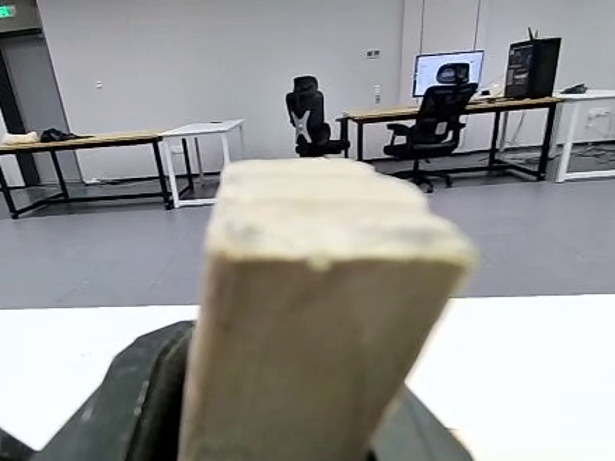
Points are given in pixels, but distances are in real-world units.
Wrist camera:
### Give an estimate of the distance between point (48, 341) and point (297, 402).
approx. 430 mm

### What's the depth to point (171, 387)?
approx. 62 mm

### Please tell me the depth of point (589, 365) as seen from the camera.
approx. 323 mm

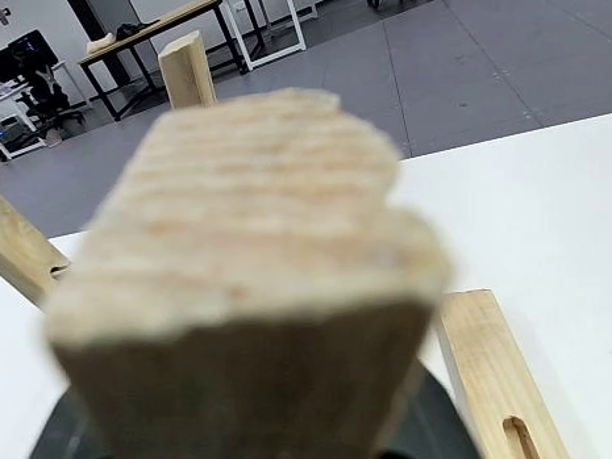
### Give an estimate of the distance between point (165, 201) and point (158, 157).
approx. 15 mm

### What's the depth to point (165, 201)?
approx. 69 mm

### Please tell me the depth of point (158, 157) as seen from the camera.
approx. 79 mm

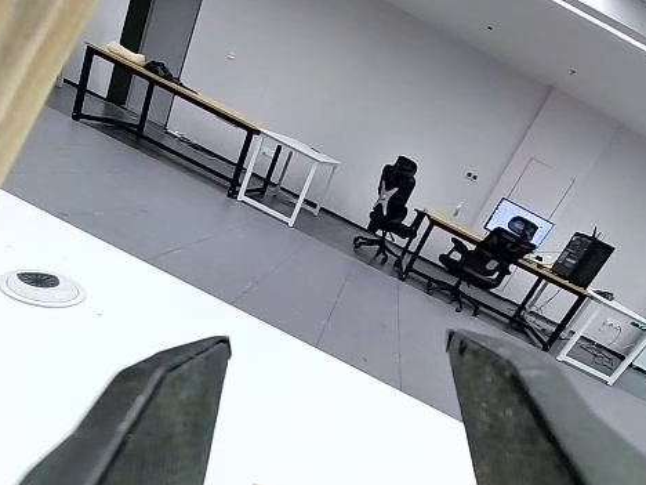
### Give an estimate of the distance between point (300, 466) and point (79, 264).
approx. 285 mm

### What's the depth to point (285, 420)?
approx. 310 mm

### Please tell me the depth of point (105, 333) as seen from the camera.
approx. 336 mm

